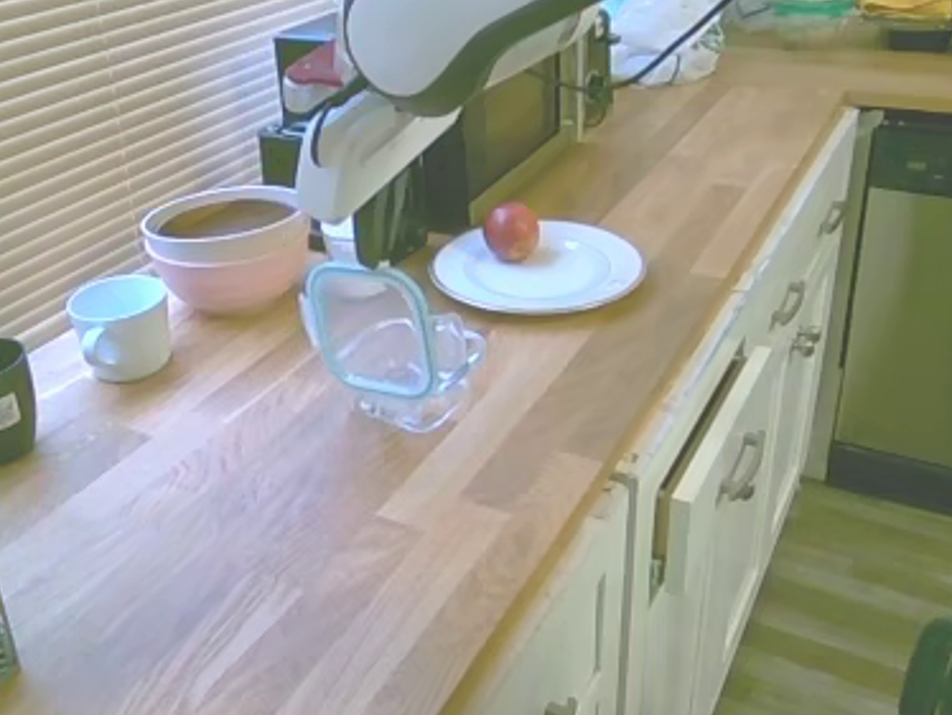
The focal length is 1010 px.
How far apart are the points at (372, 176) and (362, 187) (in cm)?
1.4
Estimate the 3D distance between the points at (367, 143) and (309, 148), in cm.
4.4
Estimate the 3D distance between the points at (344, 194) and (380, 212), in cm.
9.4
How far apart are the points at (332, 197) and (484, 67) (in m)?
0.189
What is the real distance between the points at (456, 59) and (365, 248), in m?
0.315
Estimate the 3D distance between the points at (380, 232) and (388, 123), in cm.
11.7
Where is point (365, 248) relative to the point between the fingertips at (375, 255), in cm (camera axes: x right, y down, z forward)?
-0.8, -0.6, -1.2
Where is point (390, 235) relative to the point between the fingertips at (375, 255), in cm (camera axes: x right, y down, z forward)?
1.3, -1.6, -1.7
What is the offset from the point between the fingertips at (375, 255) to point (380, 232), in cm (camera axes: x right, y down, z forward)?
0.5, -1.7, -3.7
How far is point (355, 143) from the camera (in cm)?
67.7
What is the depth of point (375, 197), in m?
0.777
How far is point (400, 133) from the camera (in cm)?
73.9
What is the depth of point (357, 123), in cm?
67.6
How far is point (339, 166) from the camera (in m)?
0.676
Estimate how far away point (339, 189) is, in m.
0.686
